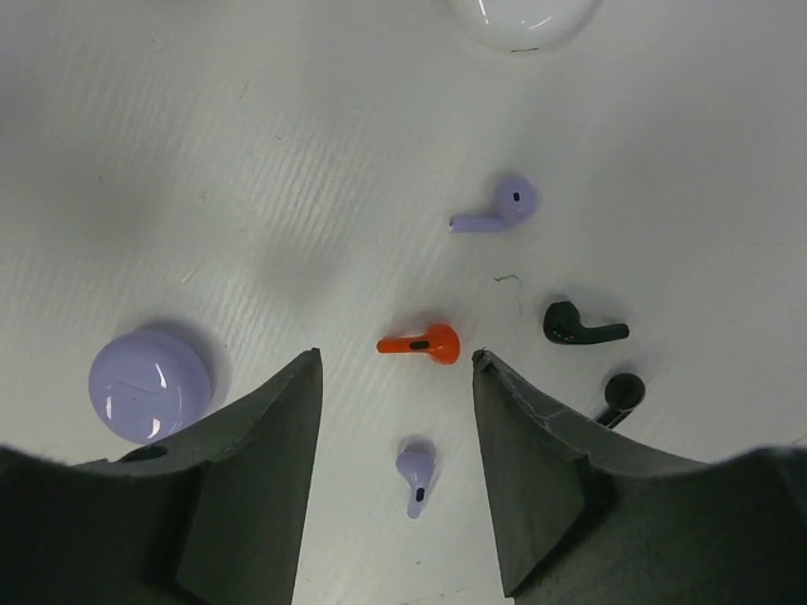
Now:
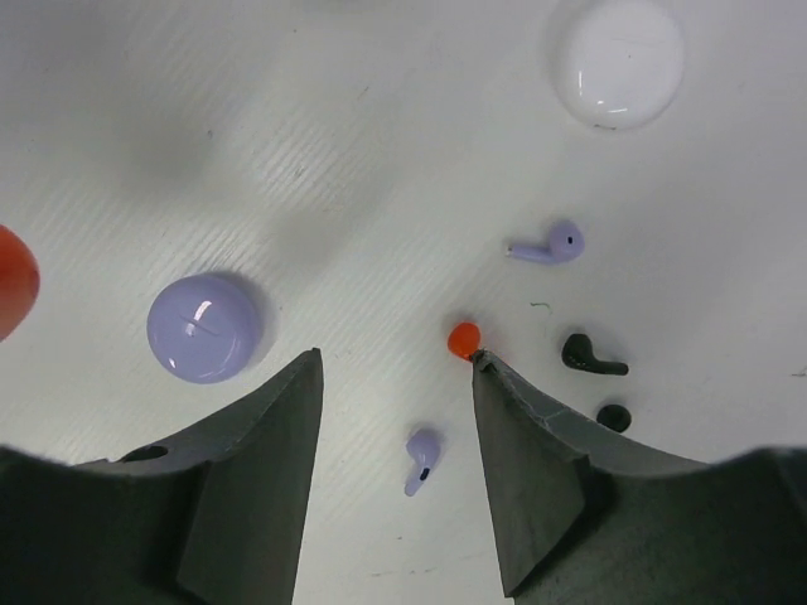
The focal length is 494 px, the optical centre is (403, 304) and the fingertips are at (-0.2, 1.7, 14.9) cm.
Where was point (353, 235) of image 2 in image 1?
[278, 249]
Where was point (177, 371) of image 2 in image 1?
[125, 434]
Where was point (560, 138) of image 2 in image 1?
[476, 76]
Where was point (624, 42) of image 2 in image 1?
out of view
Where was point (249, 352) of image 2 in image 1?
[199, 405]
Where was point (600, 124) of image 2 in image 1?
[518, 48]
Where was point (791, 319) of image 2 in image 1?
out of view
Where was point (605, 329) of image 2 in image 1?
[590, 290]
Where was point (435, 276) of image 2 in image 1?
[379, 273]
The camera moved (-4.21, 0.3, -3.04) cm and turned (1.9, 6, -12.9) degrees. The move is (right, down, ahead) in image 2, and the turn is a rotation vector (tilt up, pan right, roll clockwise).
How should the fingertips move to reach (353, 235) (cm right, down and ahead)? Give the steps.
In image 1: (278, 249)
Lens distortion: small
With the camera's turn undone = (278, 249) rotated by (-1.9, -6, 12.9) degrees = (237, 231)
Disparity in x = 237 − 353 = -116 px
Pixels from centre = 237 − 403 = -166 px
Depth = (focal length × move right − pixels from centre × move ahead) / disparity = (494 × (-4.21) − (-166) × (-3.04)) / (-116) = (-2079.74 − 504.64) / (-116) = -2584.38 / (-116) = 22.3 cm
Right of the camera = (x − centre x) × depth / focal length = (353 − 403) × 22.3 / 494 = -2.3 cm
Down from the camera = (y − centre y) × depth / focal length = (235 − 304) × 22.3 / 494 = -3.1 cm
From the fingertips = (right, down, depth) − fingertips = (-2.3, -3.1, 22.3) − (-0.2, 1.7, 14.9) = (-2.1, -4.8, 7.4) cm
If I closed now, would that point be between the fingertips? no
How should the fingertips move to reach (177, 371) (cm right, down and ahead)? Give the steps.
In image 1: (125, 434)
Lens distortion: small
With the camera's turn undone = (125, 434) rotated by (-1.9, -6, 12.9) degrees = (24, 385)
Disparity in x = 24 − 177 = -153 px
Pixels from centre = 24 − 403 = -379 px
Depth = (focal length × move right − pixels from centre × move ahead) / disparity = (494 × (-4.21) − (-379) × (-3.04)) / (-153) = (-2079.74 − 1152.16) / (-153) = -3231.9 / (-153) = 21.1 cm
Right of the camera = (x − centre x) × depth / focal length = (177 − 403) × 21.1 / 494 = -9.7 cm
Down from the camera = (y − centre y) × depth / focal length = (371 − 304) × 21.1 / 494 = 2.9 cm
From the fingertips = (right, down, depth) − fingertips = (-9.7, 2.9, 21.1) − (-0.2, 1.7, 14.9) = (-9.5, 1.2, 6.2) cm
If I closed now, would that point be between the fingertips? no
